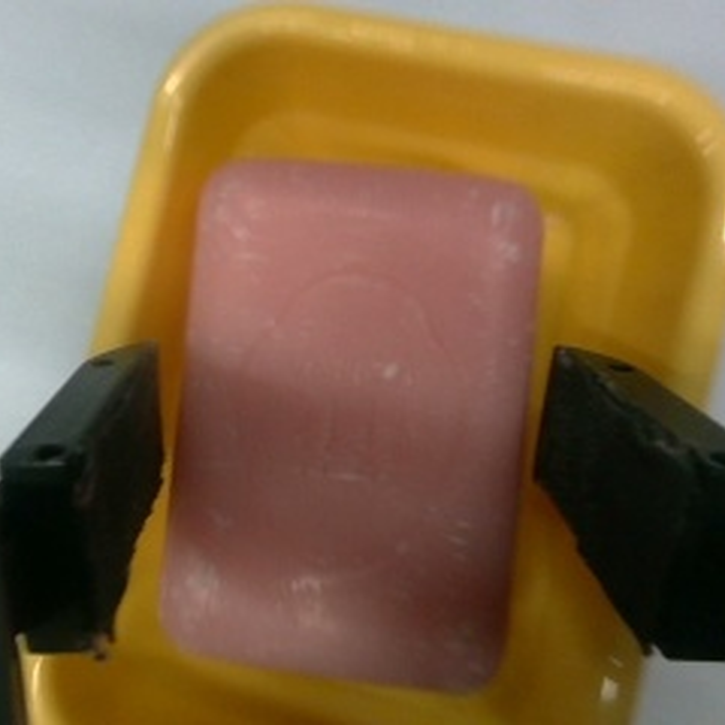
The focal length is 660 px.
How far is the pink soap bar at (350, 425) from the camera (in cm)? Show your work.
True span: about 7.5 cm
Opposite edges: (326, 675), (375, 170)
Span in the image = sqrt((375 - 326)^2 + (675 - 170)^2) = 507 px
Distance from the camera = focal length * true span / span in the image = 660 * 7.5 / 507 = 9.8 cm
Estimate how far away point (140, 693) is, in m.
0.114
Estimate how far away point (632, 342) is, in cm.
10.3
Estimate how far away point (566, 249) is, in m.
0.121
